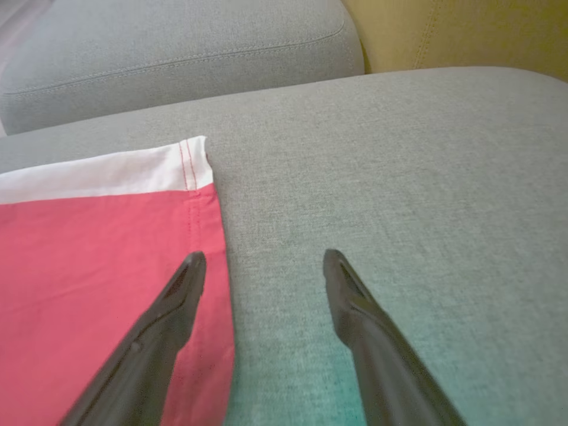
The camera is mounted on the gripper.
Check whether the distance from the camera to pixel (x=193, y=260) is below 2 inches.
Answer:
No.
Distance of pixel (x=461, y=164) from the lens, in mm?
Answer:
Along the camera's viewing axis, pixel (x=461, y=164) is 190 millimeters out.
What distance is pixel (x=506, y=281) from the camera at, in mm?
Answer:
The z-distance from the camera to pixel (x=506, y=281) is 140 millimeters.
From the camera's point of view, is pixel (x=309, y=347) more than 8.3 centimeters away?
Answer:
Yes.
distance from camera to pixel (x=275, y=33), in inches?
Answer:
In this image, the depth of pixel (x=275, y=33) is roughly 15.8 inches.
